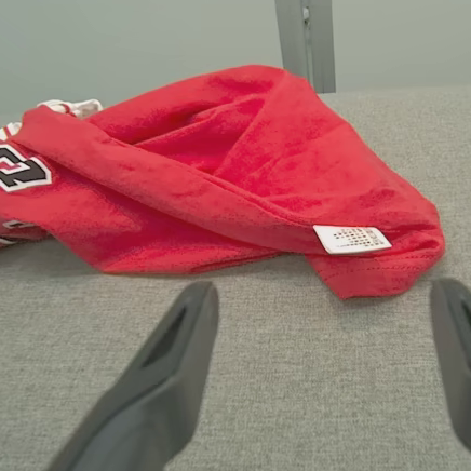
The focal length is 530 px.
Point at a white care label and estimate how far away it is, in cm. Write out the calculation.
Location: (345, 240)
Endpoints: (320, 239), (389, 242)
Span in pixels = sqrt((389 - 320)^2 + (242 - 239)^2) = 69 px
Real span ≈ 3.0 cm
Depth = focal length * real span / span in pixels = 530 * 3.0 / 69 = 23.0 cm
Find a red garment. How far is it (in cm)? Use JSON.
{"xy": [187, 183], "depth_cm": 25.8}
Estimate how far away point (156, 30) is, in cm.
74.9
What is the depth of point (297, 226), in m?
0.241
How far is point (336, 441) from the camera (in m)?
0.202
